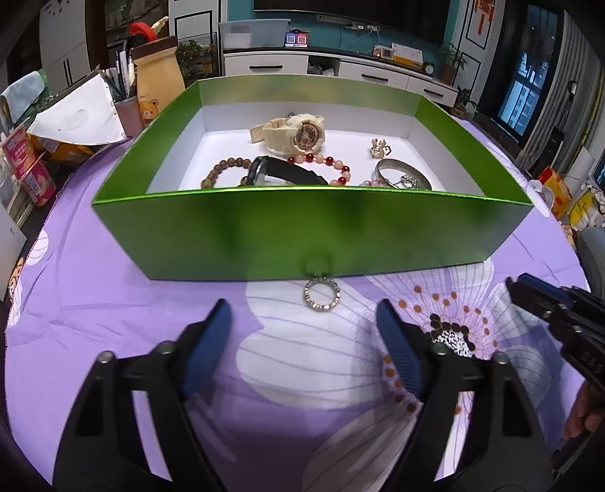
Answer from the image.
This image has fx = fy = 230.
[request] Which of the two, point column 485, row 192 or point column 122, row 115, is further from the camera?
[reply] Point column 122, row 115.
[request] How far is point column 273, row 178 from where the picture was taken?
[reply] 0.196 meters.
[request] So which is further, point column 404, row 393 or point column 490, row 145?
[reply] Point column 490, row 145.
[request] What's the range from the camera to point column 252, row 333?
[reply] 0.121 meters.
